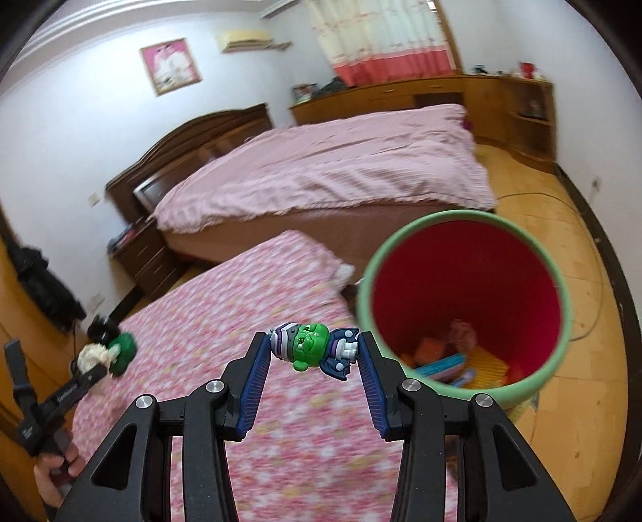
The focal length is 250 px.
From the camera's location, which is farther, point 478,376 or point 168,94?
point 168,94

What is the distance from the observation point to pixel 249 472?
0.527 feet

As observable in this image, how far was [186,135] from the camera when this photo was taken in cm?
185.5

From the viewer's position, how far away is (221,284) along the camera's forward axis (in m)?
0.40

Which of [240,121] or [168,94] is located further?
[240,121]

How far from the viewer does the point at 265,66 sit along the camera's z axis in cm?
240.2

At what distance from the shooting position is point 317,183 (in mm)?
810

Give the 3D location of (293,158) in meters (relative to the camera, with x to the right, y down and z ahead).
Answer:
(-0.121, -0.643, 1.268)

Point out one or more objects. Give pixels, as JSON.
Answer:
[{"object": "paper ball", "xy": [90, 353]}, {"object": "bin", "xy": [558, 361]}]

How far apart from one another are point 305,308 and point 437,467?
253 millimetres

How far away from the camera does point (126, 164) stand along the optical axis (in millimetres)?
1491

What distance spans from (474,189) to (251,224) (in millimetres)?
805

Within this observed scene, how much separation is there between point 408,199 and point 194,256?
4.602ft

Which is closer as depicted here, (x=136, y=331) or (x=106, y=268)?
(x=136, y=331)

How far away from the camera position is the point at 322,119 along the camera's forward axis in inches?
111.02

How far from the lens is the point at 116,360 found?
30.4 centimetres

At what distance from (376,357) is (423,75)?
3327 mm

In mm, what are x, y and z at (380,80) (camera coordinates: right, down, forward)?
(787, -2348, 2233)
